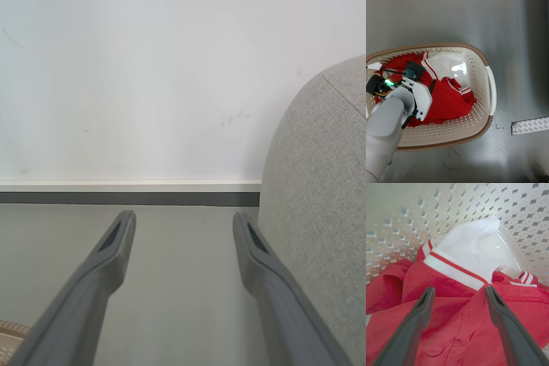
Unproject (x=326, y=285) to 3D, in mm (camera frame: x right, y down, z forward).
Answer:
(81, 58, 132)

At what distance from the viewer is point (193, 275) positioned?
1.435 feet

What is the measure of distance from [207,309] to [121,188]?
1.063ft

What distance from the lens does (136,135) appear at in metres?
0.496

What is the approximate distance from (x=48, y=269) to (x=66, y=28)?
1.418ft

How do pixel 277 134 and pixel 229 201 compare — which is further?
pixel 229 201

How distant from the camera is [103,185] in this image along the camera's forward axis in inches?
22.63

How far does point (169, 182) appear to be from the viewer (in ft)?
1.800

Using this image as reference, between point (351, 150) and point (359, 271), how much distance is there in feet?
0.256

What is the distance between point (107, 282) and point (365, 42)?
1.505ft

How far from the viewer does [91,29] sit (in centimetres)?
39.7

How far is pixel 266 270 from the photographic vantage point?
7.5cm

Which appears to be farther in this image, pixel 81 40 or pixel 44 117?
pixel 44 117

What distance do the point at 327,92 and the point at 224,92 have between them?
0.230 metres

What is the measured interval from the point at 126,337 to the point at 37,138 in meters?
0.437

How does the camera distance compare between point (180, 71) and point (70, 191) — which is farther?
point (70, 191)

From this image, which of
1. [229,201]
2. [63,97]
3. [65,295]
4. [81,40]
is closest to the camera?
[65,295]

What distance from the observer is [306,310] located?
0.200 feet

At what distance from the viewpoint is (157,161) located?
1.732 feet

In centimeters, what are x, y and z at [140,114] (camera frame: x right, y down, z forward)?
(-7.9, -12.6, 47.0)

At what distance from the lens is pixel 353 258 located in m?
0.117

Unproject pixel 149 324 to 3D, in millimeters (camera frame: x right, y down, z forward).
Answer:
(-54, 225, 375)

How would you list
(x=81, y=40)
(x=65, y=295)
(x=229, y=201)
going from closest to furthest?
1. (x=65, y=295)
2. (x=81, y=40)
3. (x=229, y=201)
